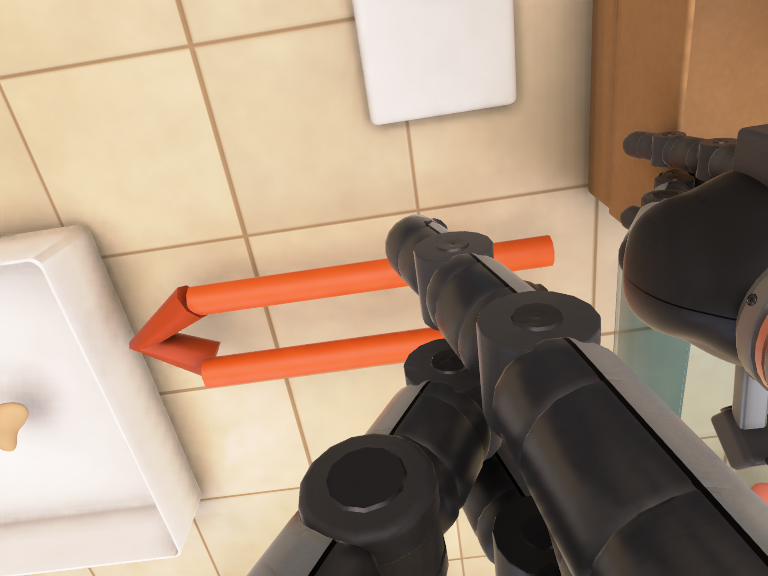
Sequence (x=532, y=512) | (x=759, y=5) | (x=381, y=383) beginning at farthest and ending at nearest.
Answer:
1. (x=381, y=383)
2. (x=759, y=5)
3. (x=532, y=512)

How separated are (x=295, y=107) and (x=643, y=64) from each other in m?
0.26

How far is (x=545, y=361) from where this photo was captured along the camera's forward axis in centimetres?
6.7

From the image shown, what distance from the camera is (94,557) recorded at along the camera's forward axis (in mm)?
572

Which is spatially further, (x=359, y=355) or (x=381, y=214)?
(x=381, y=214)

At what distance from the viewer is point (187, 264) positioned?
0.50 meters

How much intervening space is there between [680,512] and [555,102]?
0.44 metres

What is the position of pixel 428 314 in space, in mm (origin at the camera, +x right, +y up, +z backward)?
(9, -5, -109)

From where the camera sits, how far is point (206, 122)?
0.44 m

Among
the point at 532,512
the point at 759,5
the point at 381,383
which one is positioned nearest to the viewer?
the point at 532,512

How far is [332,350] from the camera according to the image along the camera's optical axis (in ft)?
1.44

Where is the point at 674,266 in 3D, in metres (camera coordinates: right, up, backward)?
(0.105, 0.008, -0.192)

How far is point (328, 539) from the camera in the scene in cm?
7.2

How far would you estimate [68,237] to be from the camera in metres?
0.45

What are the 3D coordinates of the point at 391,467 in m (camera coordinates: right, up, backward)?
(0.001, -0.028, -0.082)

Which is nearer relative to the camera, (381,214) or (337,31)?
(337,31)

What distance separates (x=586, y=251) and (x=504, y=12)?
22.4cm

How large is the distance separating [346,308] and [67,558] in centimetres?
41.8

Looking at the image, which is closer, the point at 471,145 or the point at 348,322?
the point at 471,145

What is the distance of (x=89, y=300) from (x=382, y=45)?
32.7 cm

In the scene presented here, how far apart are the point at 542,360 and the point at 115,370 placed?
49.9 centimetres

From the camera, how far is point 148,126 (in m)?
0.44

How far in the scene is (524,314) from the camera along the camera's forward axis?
77 mm
